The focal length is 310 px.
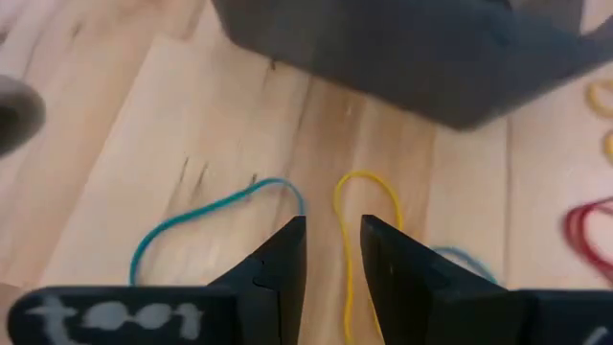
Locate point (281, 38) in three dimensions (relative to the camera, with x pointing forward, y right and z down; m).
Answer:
(0.165, -0.015, -0.073)

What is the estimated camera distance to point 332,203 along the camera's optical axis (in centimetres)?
16.3

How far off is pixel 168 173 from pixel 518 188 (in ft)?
0.63

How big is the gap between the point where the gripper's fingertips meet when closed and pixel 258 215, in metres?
0.06

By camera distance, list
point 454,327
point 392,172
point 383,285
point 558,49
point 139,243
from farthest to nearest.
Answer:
point 392,172 > point 139,243 > point 558,49 > point 383,285 > point 454,327

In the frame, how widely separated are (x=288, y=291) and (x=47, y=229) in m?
0.15

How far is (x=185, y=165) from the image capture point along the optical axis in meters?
0.16

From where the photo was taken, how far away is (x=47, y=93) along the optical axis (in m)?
0.17

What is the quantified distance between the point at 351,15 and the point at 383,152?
7.4cm

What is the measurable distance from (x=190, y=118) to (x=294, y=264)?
12.9 cm

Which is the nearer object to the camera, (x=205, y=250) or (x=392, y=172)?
(x=205, y=250)

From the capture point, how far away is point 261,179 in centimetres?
16.3

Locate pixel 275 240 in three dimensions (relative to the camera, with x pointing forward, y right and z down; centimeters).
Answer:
(8.4, -0.9, 1.7)

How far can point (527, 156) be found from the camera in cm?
18.1

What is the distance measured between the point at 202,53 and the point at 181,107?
3.8 cm

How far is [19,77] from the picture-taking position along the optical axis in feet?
0.56

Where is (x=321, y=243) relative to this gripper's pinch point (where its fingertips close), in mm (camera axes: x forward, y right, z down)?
(46, -4, 15)

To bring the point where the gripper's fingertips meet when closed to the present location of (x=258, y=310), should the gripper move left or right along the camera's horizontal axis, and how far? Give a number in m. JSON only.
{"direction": "left", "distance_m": 0.016}

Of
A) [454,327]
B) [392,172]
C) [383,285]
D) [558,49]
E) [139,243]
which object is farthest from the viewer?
[392,172]

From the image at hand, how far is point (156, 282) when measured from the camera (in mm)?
144

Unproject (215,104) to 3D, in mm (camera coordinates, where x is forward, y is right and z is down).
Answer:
(175, -53, -40)

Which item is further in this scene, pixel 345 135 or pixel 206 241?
pixel 345 135

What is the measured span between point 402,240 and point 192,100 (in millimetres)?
142

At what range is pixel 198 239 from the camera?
0.15 meters

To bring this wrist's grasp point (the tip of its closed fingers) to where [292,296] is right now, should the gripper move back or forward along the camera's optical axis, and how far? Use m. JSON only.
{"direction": "back", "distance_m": 0.043}

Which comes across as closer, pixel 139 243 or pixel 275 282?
pixel 275 282

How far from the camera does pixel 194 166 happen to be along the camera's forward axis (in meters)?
0.16
